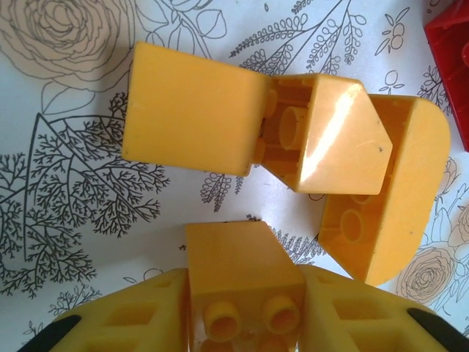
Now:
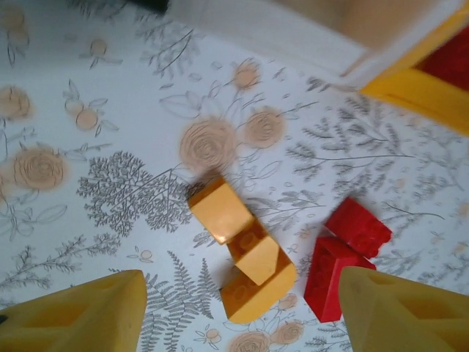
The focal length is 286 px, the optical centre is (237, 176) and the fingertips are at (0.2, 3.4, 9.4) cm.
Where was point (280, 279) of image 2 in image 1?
[415, 147]
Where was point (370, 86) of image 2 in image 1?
out of view
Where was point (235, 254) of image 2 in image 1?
[285, 174]
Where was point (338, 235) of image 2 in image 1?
out of view
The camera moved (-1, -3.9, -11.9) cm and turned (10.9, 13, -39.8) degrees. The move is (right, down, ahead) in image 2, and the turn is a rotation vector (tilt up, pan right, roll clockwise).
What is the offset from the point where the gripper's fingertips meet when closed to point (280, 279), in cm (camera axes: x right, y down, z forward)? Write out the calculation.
Same point in image 1: (415, 147)
Lens distortion: small
Corrected for the turn = (415, 147) rotated by (-10.9, -13, 39.8) degrees = (306, 290)
Disparity in x = 306 - 280 = 26 px
Pixels from centre = 306 - 237 = 69 px
Depth = (focal length × move right - pixels from centre × move ahead) / disparity = (286 × (-1) - 69 × (-11.9)) / 26 = (-286 - (-821.1)) / 26 = 535.1 / 26 = 20.6 cm
Right of the camera = (x - centre x) × depth / focal length = (280 - 237) × 20.6 / 286 = 3.1 cm
Down from the camera = (y - centre y) × depth / focal length = (279 - 176) × 20.6 / 286 = 7.4 cm
From the fingertips = (right, down, depth) - fingertips = (3.1, 7.4, 20.6) - (0.2, 3.4, 9.4) = (2.9, 4.0, 11.2) cm
Between the fingers? no
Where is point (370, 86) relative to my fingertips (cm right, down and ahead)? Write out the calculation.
Same point in image 1: out of view, so can't triangulate
Depth ≈ 17.4 cm
Right of the camera = (x - centre x) × depth / focal length = (370 - 237) × 17.4 / 286 = 8.1 cm
Down from the camera = (y - centre y) × depth / focal length = (86 - 176) × 17.4 / 286 = -5.5 cm
From the fingertips = (right, down, depth) - fingertips = (8.1, -5.5, 17.4) - (0.2, 3.4, 9.4) = (7.9, -8.9, 8.0) cm
Between the fingers? no
